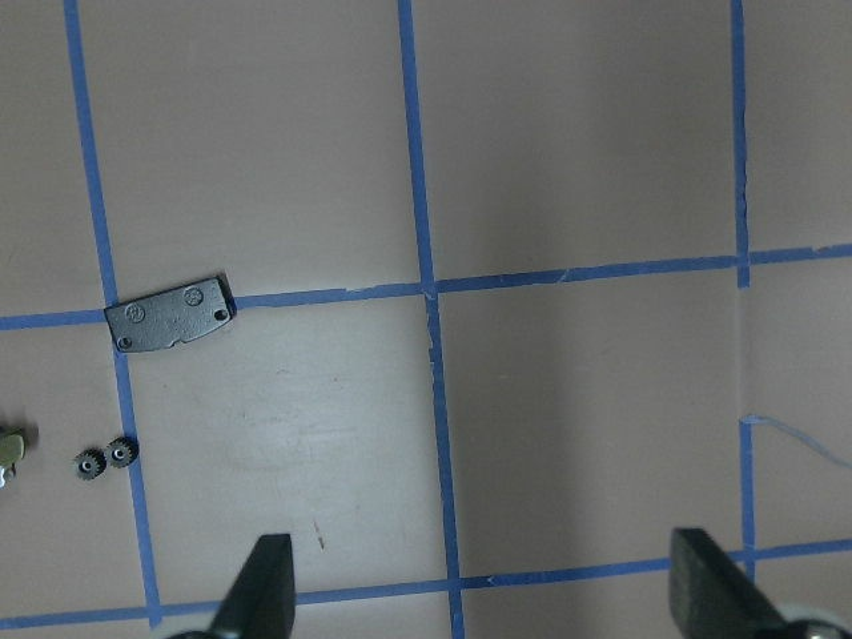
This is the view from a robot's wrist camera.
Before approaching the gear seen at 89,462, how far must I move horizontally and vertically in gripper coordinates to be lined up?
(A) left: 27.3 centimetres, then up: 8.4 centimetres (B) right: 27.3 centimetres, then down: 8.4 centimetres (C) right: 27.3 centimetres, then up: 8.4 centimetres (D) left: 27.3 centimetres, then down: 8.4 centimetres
(D) left: 27.3 centimetres, then down: 8.4 centimetres
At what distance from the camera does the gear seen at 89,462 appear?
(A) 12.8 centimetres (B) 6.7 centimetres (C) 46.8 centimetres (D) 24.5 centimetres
(C) 46.8 centimetres
